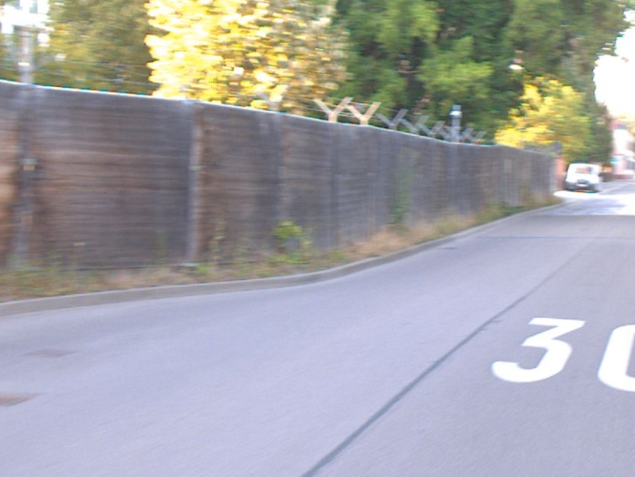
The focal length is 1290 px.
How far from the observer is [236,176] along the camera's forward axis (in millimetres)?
17843

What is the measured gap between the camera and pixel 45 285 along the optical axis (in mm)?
15012

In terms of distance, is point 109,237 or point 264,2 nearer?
point 109,237

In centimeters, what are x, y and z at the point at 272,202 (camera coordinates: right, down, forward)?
(-64, -50, 1870)

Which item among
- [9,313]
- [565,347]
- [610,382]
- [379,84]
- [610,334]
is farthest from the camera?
[379,84]

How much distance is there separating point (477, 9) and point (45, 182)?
91.2 feet

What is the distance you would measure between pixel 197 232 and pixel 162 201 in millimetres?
719

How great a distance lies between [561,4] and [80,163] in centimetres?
2795

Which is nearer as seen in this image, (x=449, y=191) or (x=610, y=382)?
(x=610, y=382)

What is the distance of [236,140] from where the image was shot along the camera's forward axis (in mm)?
17686

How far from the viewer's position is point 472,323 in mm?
12570

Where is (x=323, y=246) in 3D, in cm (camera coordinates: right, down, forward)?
(10, 11, 2061)

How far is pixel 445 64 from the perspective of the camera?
37.5 meters

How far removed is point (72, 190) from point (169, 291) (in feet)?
5.46

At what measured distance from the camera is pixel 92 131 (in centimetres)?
1563

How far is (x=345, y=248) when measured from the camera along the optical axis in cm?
2140

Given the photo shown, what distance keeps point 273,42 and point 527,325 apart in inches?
501

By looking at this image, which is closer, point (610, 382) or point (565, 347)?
point (610, 382)

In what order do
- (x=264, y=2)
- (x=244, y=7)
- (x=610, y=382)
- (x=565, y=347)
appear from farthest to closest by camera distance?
(x=244, y=7), (x=264, y=2), (x=565, y=347), (x=610, y=382)

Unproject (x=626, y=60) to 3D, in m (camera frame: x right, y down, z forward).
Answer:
(10.44, -5.73, 42.88)

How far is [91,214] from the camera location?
1571cm

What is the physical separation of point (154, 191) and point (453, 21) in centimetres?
2720

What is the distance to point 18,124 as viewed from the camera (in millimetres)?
14736
